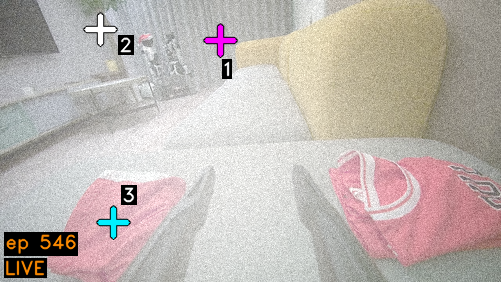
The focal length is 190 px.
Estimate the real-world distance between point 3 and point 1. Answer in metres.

3.83

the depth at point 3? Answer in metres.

0.27

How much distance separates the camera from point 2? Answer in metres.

2.89

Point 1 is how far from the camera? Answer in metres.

3.41

